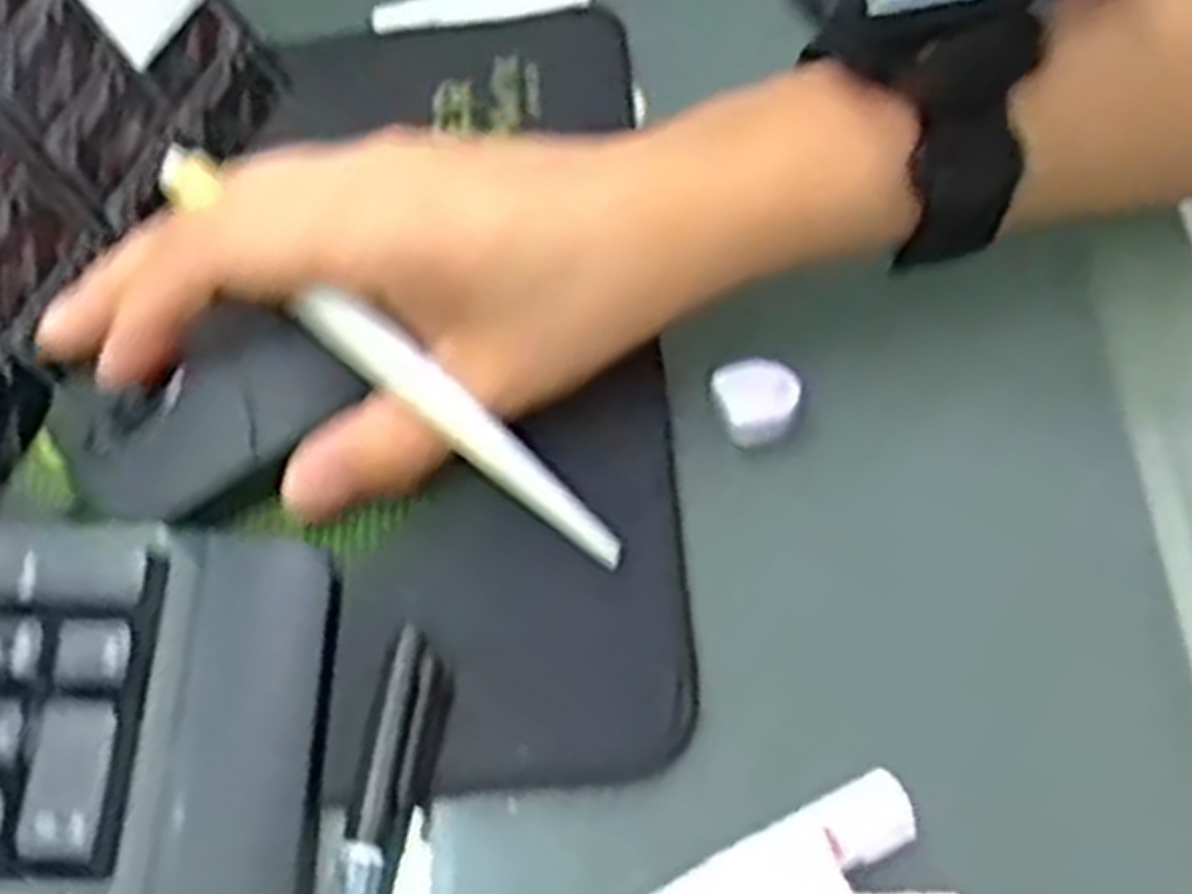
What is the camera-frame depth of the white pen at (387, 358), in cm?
36.0
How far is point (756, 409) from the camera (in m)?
0.39
